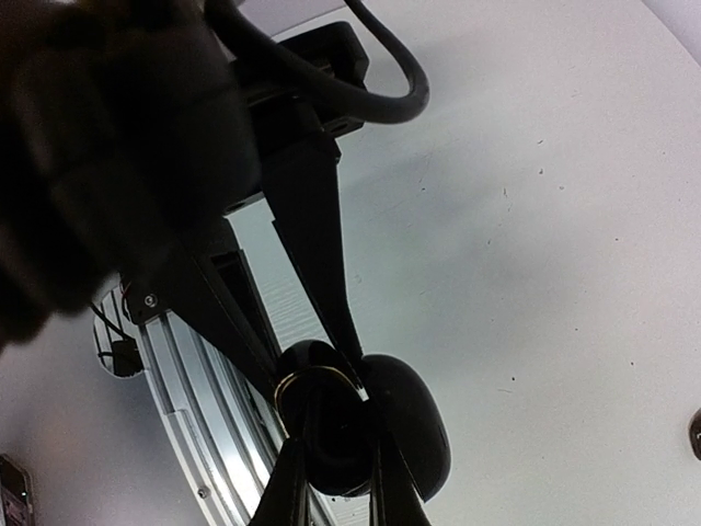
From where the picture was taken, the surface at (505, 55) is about 14 inches away.
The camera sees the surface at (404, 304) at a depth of 13 inches.
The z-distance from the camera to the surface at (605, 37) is 14 inches.
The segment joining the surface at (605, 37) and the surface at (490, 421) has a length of 19 inches.
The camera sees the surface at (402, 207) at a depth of 14 inches.
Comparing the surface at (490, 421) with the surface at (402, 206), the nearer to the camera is the surface at (490, 421).
